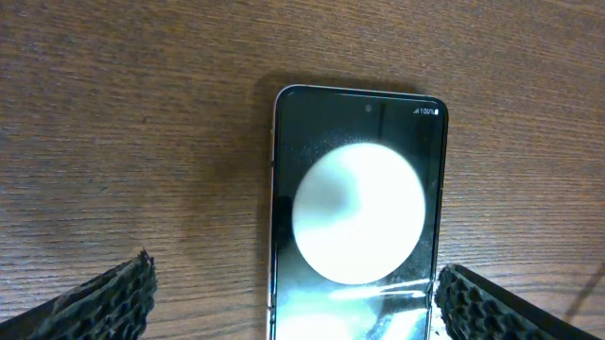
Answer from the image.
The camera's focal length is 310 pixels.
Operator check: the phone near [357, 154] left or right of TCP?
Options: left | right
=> right
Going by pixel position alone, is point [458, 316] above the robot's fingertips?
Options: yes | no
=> no
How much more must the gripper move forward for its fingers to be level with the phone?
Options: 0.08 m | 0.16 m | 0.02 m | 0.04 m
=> 0.04 m
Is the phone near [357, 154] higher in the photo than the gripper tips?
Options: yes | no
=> yes
